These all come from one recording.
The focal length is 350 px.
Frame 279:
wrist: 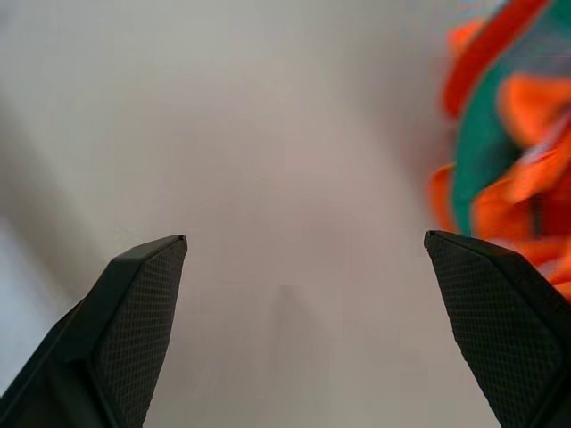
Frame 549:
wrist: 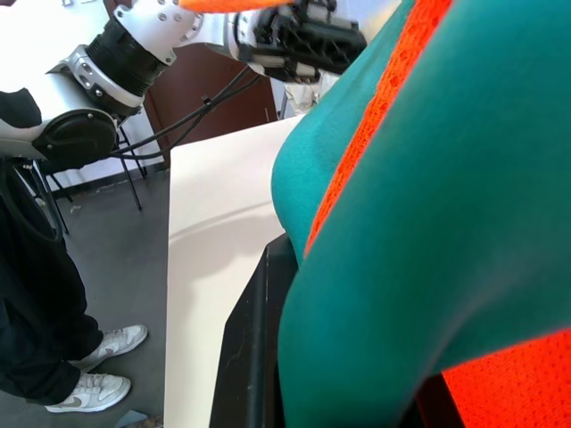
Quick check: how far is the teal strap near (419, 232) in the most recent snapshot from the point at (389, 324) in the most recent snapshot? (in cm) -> 1.4
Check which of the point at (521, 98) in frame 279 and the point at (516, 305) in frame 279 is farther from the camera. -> point at (521, 98) in frame 279
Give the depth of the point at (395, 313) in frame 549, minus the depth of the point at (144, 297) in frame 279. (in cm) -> -2.3
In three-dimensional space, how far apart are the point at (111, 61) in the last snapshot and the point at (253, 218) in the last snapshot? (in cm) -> 23.3
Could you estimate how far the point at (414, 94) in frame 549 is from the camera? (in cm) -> 4.5
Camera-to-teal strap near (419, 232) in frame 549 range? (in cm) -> 4.4
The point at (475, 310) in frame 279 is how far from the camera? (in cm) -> 7.8
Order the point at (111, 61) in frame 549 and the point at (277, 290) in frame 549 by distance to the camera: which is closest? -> point at (277, 290) in frame 549
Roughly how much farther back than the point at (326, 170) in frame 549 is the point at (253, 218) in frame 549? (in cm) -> 37.8
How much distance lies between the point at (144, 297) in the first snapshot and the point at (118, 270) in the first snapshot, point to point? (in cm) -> 0.7
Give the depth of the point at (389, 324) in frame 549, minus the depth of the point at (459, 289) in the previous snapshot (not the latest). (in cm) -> -3.7
